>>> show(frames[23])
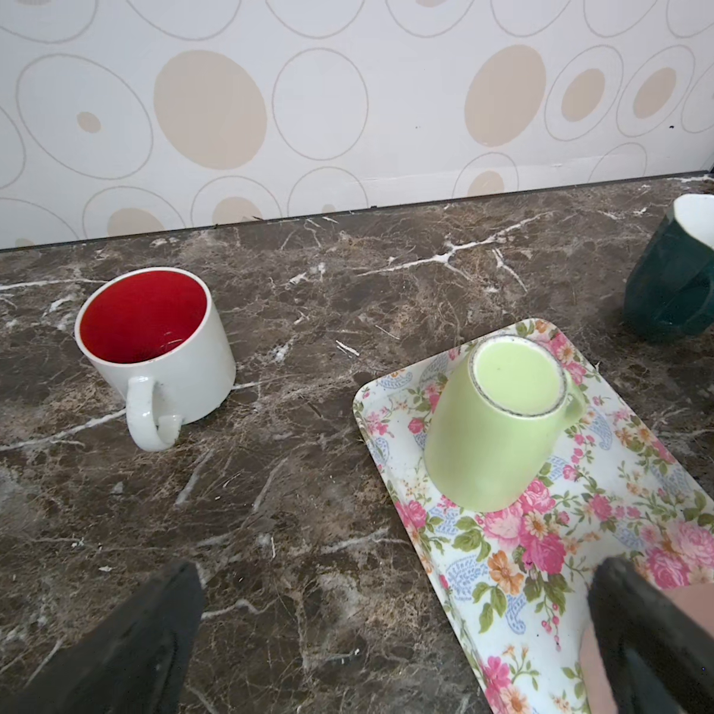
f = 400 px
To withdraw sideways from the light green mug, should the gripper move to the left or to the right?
left
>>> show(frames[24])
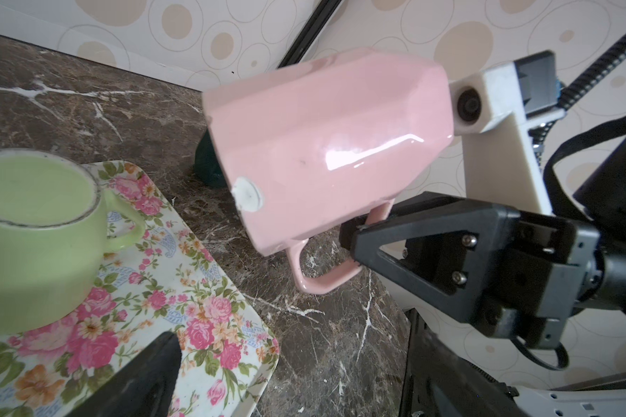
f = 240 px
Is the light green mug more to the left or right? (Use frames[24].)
left
